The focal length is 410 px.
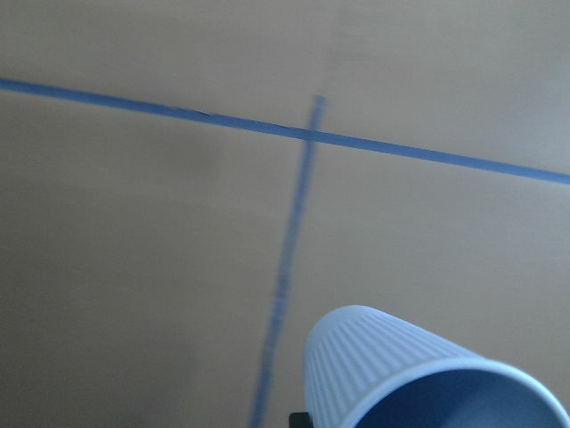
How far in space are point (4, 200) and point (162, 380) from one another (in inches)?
8.74

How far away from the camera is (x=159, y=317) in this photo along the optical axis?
0.399 meters

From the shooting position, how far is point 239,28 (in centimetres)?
37.5

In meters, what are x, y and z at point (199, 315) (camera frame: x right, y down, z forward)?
(-0.084, 0.096, 0.402)

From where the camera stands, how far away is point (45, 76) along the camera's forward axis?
1.192ft

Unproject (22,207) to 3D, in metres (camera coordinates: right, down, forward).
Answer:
(-0.238, -0.008, 0.374)

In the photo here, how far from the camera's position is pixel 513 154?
0.417 meters

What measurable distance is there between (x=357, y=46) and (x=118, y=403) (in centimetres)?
41.2

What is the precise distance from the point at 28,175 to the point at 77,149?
49 millimetres

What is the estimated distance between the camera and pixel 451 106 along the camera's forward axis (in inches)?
15.90

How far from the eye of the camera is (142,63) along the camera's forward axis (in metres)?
0.370

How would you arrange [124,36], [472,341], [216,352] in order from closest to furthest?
1. [124,36]
2. [216,352]
3. [472,341]

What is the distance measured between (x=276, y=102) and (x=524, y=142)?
0.827 ft

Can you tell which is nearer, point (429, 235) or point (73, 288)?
point (73, 288)

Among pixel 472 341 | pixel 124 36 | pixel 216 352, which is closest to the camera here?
pixel 124 36

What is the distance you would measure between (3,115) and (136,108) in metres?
0.115

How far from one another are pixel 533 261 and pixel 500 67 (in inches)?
7.92

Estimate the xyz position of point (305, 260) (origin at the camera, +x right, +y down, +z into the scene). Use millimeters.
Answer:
(19, 44, 407)

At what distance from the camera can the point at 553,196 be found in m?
0.426

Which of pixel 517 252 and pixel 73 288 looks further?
pixel 517 252

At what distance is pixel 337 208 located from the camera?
0.404 meters

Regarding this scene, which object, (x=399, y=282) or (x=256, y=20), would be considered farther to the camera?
(x=399, y=282)

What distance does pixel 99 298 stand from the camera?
0.390 meters
